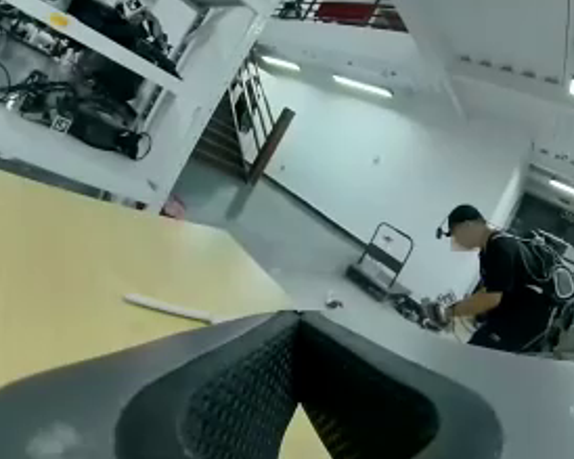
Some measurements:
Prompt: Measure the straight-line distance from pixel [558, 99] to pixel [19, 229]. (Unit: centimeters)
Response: 366.1 cm or so.

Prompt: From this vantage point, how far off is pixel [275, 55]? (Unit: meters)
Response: The depth is 5.574 m.

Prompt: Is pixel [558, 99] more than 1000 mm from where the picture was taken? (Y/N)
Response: Y

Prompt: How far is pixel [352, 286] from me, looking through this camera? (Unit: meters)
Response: The camera is 3.650 m from pixel [352, 286].

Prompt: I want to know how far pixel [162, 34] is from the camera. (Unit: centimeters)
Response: I'd estimate 105.9 cm.

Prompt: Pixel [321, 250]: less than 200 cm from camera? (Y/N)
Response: N

